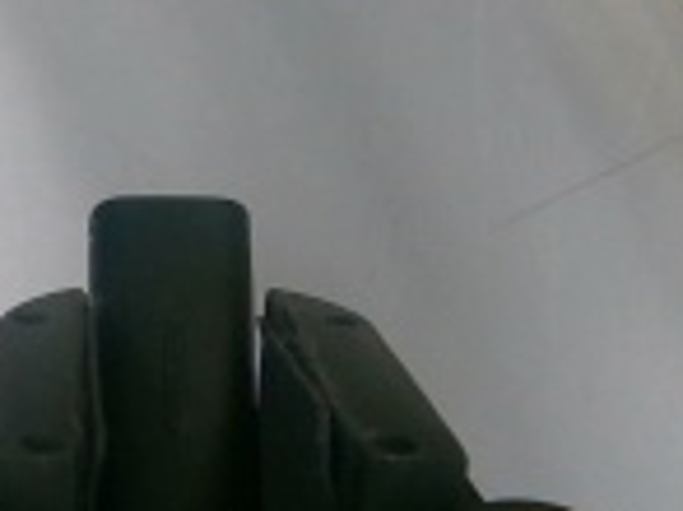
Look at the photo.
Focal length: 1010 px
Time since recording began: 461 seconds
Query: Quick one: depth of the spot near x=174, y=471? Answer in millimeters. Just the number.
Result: 90
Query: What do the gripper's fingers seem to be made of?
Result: Dark plastic or rubber
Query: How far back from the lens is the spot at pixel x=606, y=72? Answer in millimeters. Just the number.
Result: 254
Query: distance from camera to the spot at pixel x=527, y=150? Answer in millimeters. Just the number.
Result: 245
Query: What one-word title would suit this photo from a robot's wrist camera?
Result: Gripper
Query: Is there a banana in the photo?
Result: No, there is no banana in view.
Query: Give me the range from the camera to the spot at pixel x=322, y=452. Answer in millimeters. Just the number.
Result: 79
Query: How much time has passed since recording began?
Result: 461 seconds
